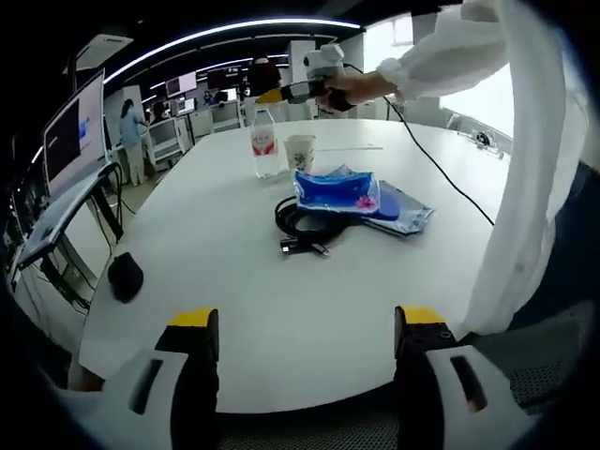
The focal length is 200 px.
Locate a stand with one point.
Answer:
(108,212)

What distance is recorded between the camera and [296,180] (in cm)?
29.7

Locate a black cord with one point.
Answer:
[440,168]

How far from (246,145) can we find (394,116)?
3.10 metres

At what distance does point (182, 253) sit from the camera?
25.8 centimetres

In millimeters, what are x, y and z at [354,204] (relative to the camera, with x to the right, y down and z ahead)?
(77, -30, 308)

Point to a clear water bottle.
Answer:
(265,143)

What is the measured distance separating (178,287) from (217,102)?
2644 millimetres

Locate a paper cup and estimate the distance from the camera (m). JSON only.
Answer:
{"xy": [300, 151], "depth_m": 0.396}

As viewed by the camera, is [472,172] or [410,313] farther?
[472,172]

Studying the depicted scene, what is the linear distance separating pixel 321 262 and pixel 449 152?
2.632 feet

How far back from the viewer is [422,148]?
24.90 inches

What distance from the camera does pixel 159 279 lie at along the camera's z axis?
0.22m

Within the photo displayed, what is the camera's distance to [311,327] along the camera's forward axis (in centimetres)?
17.7

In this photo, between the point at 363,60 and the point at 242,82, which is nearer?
the point at 242,82

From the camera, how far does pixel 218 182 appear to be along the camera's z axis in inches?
17.33

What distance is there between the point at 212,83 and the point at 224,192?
3315 mm

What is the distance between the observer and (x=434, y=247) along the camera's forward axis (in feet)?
0.82

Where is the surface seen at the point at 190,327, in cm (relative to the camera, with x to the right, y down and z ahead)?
(-5.9, 5.3, 7.7)

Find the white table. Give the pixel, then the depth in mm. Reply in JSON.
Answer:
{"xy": [234, 309], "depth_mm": 193}

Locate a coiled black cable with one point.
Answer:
(305, 222)

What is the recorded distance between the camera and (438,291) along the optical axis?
0.638 feet

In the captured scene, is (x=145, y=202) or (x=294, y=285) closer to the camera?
(x=294, y=285)
